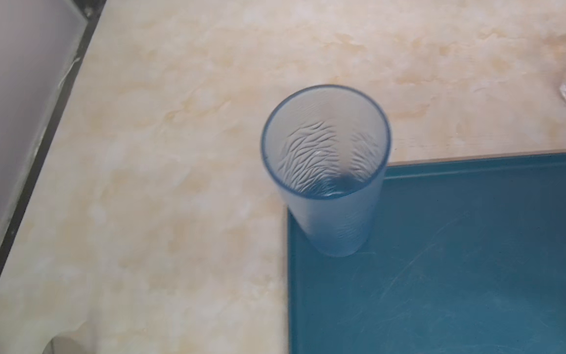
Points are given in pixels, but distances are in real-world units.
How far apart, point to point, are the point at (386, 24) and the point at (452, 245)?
0.299 meters
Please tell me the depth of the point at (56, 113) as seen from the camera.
0.473 meters
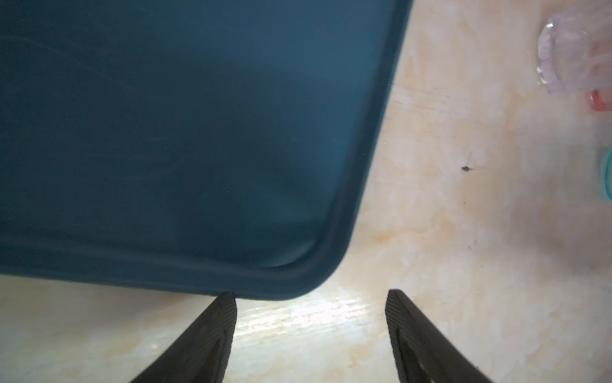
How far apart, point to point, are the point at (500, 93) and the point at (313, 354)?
0.227 meters
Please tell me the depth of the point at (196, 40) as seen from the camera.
0.099 meters
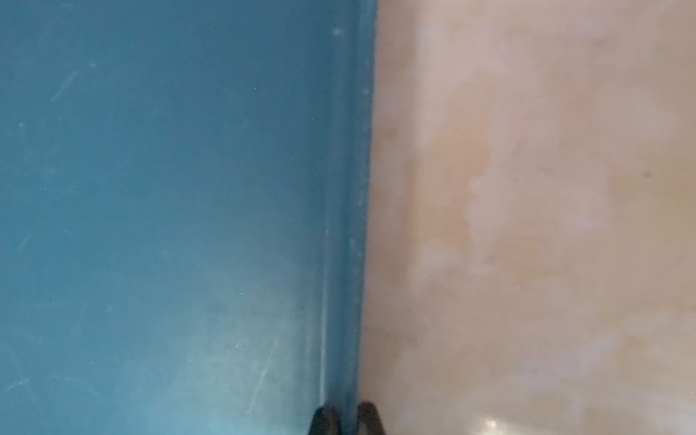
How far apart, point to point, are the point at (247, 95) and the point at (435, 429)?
0.080 meters
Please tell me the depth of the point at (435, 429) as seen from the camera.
0.096 meters
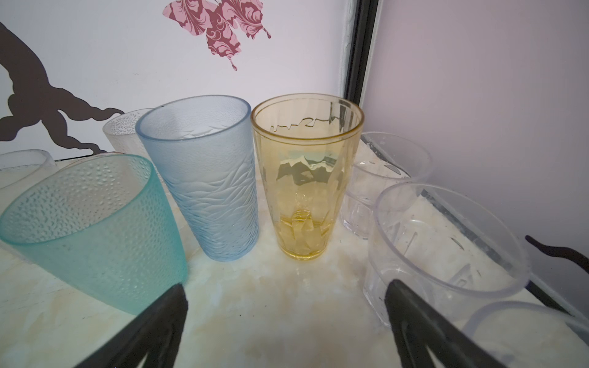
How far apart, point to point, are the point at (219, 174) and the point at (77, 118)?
0.438 meters
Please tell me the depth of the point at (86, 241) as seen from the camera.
0.113 meters
